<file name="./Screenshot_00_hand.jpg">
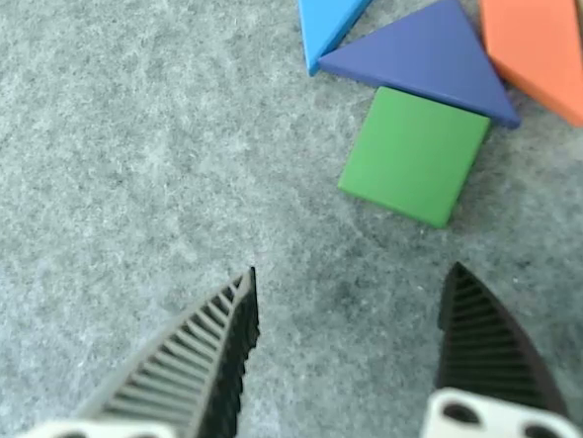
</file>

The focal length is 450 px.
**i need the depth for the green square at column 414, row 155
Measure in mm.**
123

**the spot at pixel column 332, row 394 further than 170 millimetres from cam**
no

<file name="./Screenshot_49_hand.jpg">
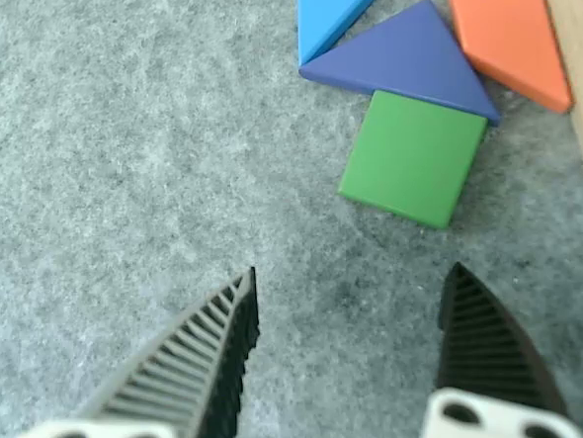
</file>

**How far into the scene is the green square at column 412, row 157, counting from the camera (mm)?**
123

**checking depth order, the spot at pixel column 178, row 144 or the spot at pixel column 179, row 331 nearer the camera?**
spot at pixel column 179, row 331

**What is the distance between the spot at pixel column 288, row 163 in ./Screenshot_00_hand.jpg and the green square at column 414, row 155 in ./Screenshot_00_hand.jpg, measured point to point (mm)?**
41

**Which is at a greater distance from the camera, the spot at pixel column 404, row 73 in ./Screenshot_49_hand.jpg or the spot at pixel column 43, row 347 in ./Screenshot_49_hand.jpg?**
spot at pixel column 43, row 347 in ./Screenshot_49_hand.jpg

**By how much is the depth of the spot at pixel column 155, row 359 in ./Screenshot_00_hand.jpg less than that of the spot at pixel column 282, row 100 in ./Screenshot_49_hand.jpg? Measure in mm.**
58

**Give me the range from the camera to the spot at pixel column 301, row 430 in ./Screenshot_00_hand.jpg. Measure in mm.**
130

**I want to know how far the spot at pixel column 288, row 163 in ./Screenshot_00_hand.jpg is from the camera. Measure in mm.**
145

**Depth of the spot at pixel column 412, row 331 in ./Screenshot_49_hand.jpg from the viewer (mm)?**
128

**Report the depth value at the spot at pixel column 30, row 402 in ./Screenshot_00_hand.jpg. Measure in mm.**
156

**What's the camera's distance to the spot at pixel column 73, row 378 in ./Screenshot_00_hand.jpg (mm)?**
154

